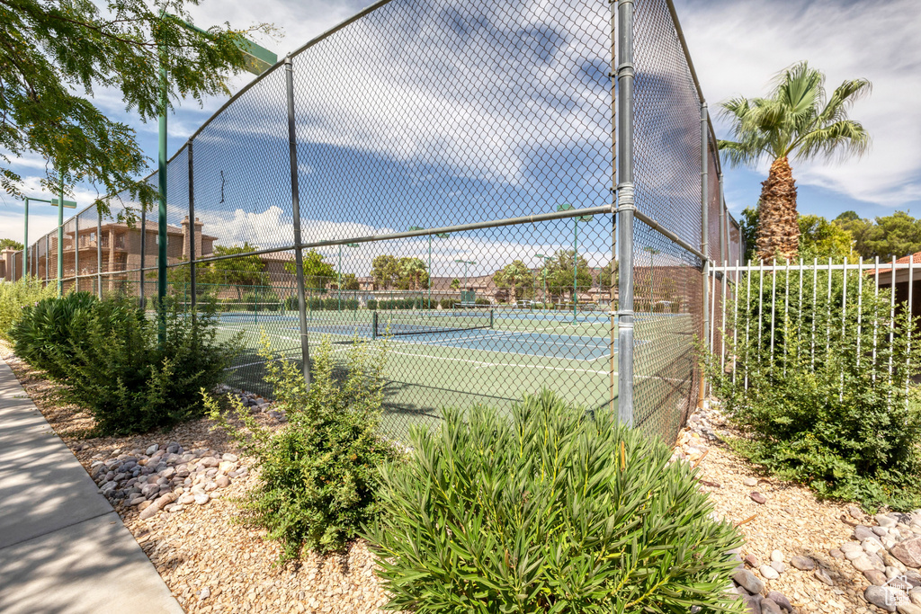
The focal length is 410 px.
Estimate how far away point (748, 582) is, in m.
2.229
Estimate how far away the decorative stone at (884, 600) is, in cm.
210.2
